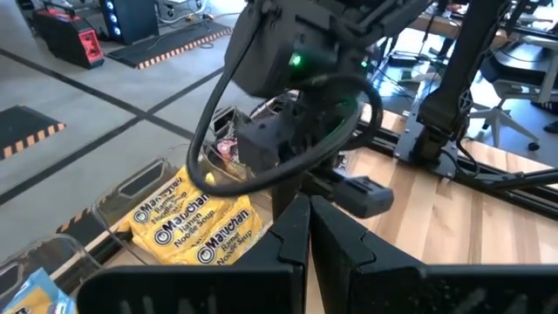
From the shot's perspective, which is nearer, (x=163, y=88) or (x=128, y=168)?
(x=128, y=168)

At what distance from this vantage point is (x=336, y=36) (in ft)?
0.714

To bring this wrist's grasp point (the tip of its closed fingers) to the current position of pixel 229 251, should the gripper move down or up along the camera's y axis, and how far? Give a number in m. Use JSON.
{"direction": "down", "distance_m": 0.096}

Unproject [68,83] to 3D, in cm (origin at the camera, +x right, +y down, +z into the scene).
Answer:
(-156.9, -56.2, 205.3)

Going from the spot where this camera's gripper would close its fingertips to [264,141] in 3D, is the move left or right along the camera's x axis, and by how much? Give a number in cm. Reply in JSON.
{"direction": "left", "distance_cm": 2.5}

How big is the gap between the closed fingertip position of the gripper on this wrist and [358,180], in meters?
0.149

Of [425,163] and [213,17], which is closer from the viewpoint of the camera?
[425,163]

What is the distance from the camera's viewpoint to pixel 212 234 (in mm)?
351

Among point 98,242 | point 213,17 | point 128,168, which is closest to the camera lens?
point 98,242

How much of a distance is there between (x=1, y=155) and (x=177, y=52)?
4.922 feet

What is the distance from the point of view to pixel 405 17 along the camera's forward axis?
225mm

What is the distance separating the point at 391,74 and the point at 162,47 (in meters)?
1.957

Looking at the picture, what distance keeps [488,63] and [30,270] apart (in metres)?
2.202

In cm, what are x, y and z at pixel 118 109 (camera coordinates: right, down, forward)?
(-108.4, -33.3, 185.9)

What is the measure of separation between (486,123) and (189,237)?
7.756 feet

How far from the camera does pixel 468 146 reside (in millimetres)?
655

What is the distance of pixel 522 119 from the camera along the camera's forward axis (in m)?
2.187

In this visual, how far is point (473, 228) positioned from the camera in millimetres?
498

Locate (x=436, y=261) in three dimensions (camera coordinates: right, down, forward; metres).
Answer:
(0.247, 0.162, 0.446)

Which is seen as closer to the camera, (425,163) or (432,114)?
(432,114)

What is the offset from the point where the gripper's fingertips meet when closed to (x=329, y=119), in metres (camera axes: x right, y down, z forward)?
(0.032, -0.054, 0.143)

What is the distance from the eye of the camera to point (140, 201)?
16.47 inches

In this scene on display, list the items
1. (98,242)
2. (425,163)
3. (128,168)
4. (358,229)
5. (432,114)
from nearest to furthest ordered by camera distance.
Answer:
1. (358,229)
2. (98,242)
3. (432,114)
4. (425,163)
5. (128,168)

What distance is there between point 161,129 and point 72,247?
1.494m

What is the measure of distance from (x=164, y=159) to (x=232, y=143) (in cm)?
12.0

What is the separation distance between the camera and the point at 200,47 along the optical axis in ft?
8.744

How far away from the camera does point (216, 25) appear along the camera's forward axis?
295.3cm
